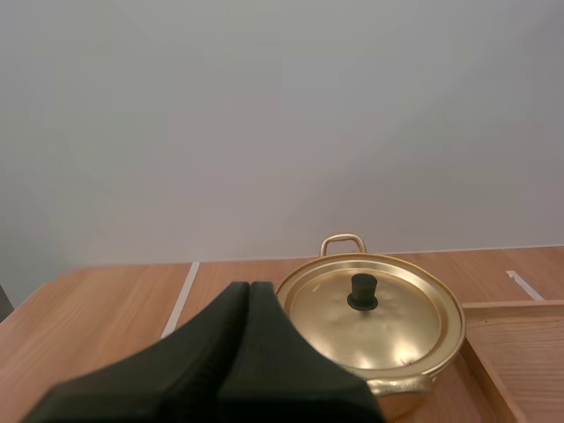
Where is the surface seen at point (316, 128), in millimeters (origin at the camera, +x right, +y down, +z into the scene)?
(36, -106, 441)

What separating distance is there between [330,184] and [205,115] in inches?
7.46

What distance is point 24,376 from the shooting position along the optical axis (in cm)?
34.4

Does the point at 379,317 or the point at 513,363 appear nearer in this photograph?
the point at 379,317

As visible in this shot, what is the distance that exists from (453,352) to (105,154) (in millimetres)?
458

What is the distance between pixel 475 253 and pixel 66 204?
609 mm

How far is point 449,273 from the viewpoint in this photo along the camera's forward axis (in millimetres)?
473

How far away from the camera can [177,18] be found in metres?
0.381

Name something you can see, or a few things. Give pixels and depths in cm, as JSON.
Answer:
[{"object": "pot", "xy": [375, 326], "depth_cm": 28.5}]

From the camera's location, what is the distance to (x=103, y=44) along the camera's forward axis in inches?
15.49

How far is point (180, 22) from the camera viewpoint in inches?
15.10

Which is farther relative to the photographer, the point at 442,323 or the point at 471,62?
the point at 471,62

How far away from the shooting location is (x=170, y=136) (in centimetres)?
44.5

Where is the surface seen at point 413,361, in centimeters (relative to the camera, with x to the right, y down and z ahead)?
(9.5, 11.4, 25.7)

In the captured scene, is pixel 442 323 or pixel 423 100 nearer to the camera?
pixel 442 323

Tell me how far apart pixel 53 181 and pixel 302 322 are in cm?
40.6

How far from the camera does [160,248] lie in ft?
1.716

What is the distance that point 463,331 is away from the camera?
0.274 m
